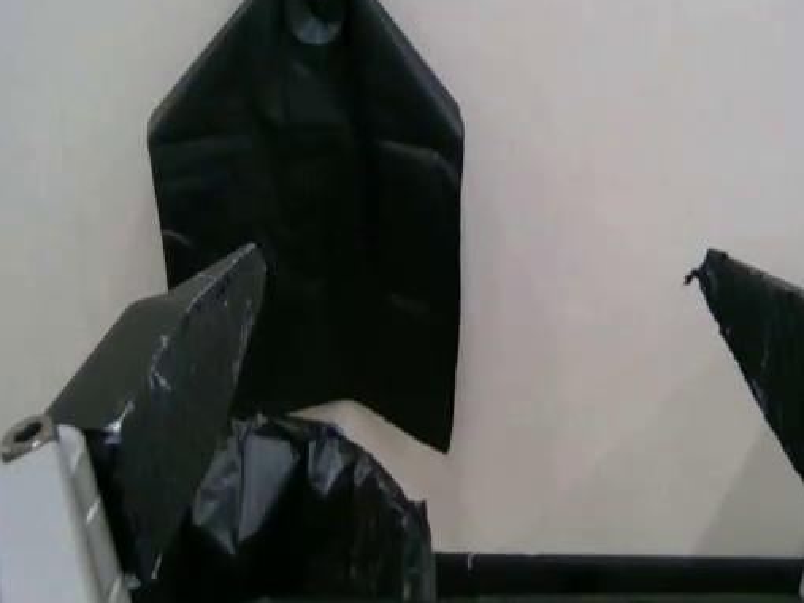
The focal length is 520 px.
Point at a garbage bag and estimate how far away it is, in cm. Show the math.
Location: (305, 142)
Endpoints: (150, 154), (461, 161)
Apparent span = sqrt((461 - 150)^2 + (161 - 154)^2) = 311 px
Actual span ≈ 27.2 cm
Depth = focal length * actual span / apparent span = 520 * 27.2 / 311 = 45.5 cm
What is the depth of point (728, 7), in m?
0.479
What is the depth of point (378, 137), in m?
0.472
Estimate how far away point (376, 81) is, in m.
0.459
